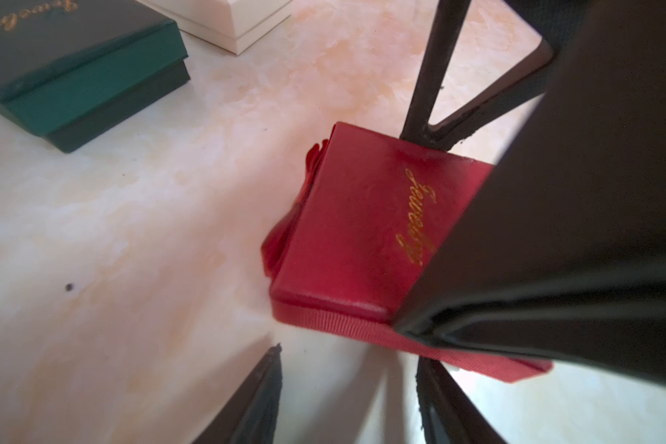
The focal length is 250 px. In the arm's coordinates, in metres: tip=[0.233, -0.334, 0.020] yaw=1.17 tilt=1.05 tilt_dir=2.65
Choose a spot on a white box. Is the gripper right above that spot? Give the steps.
White box: pixel (227, 20)
Where the gripper would land: (346, 358)
Gap right in the picture ≈ -0.088 m
Gap up in the picture ≈ 0.187 m
Picture right, in the arm's axes = (cos(yaw), sin(yaw)) = (cos(1.17), sin(1.17)) = (0.390, 0.921)
Picture up, in the arm's axes = (-sin(yaw), cos(yaw)) = (-0.921, 0.390)
Move = gap right × picture right + gap up × picture up = -0.088 × (0.390, 0.921) + 0.187 × (-0.921, 0.390) = (-0.207, -0.008) m
Goal = tip + move = (0.233, -0.334) + (-0.207, -0.008) = (0.026, -0.342) m
Distance to move = √((-0.207)² + (-0.008)²) = 0.207 m
Lined up (within 0.02 m)? 0.207 ≥ 0.02, so no
